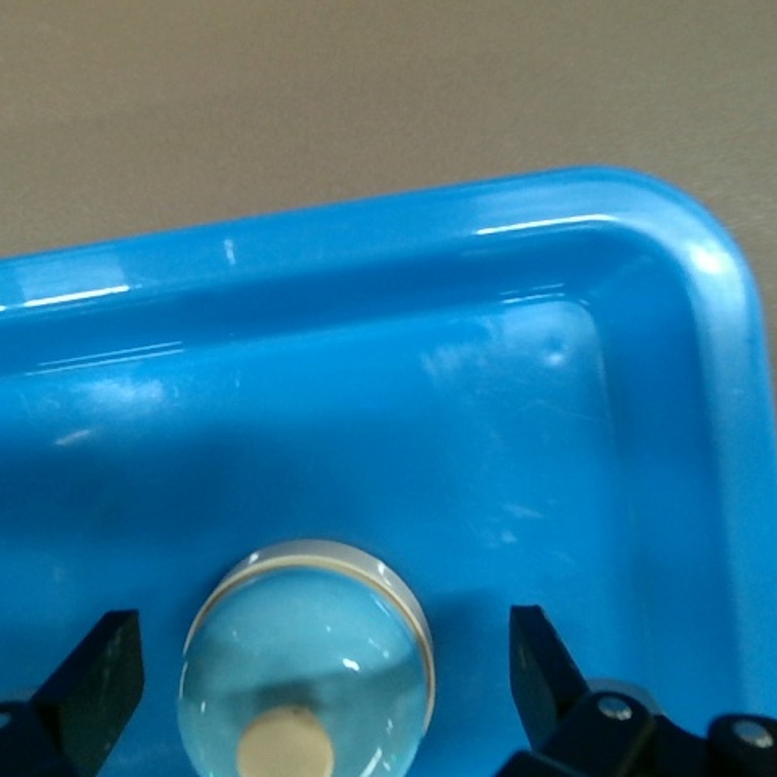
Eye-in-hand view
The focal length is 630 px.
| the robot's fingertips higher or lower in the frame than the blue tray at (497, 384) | lower |
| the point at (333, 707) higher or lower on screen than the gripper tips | lower |
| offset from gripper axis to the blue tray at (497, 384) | 45 mm to the right / 61 mm up |
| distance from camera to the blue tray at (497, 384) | 164 mm |
